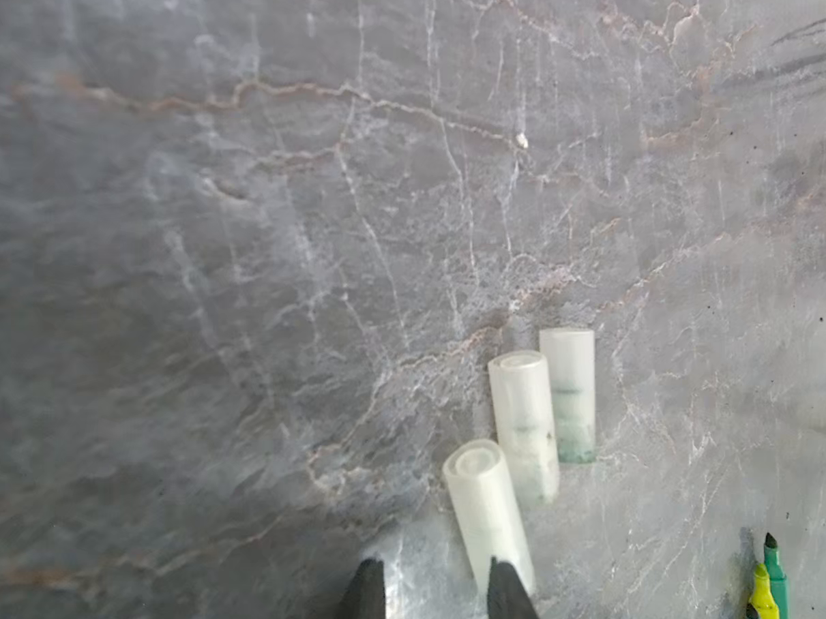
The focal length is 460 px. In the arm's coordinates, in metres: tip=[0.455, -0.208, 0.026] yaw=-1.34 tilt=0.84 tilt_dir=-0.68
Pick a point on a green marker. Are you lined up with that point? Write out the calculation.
Green marker: pixel (769, 545)
Where the gripper would land, going straight down: (395, 558)
Error right in the image: about 0.281 m
Error up in the image: about -0.079 m (measured in the arm's xy plane; from this camera angle, the point appears above the landing spot)
Image right, in the arm's axes = (cos(yaw), sin(yaw)) = (cos(-1.34), sin(-1.34)) = (0.229, -0.973)
Image up, in the arm's axes = (-sin(yaw), cos(yaw)) = (0.973, 0.229)
Move = error right * image right + error up * image up = 0.281 * (0.229, -0.973) + (-0.079) * (0.973, 0.229) = (-0.013, -0.292) m
New position = tip + move = (0.455, -0.208) + (-0.013, -0.292) = (0.442, -0.500) m
Length of the move = sqrt((-0.013)^2 + (-0.292)^2) = 0.292 m
Lined up (within 0.02 m)? 0.292 >= 0.02, so no
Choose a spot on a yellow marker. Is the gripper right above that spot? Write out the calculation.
Yellow marker: pixel (764, 602)
Where the gripper would land, going straight down: (395, 558)
Error right in the image: about 0.263 m
Error up in the image: about -0.105 m
Image right, in the arm's axes = (cos(yaw), sin(yaw)) = (cos(-1.34), sin(-1.34)) = (0.229, -0.973)
Image up, in the arm's axes = (-sin(yaw), cos(yaw)) = (0.973, 0.229)
Move = error right * image right + error up * image up = 0.263 * (0.229, -0.973) + (-0.105) * (0.973, 0.229) = (-0.042, -0.280) m
New position = tip + move = (0.455, -0.208) + (-0.042, -0.280) = (0.413, -0.488) m
Length of the move = sqrt((-0.042)^2 + (-0.280)^2) = 0.283 m
Lined up (within 0.02 m)? 0.283 >= 0.02, so no
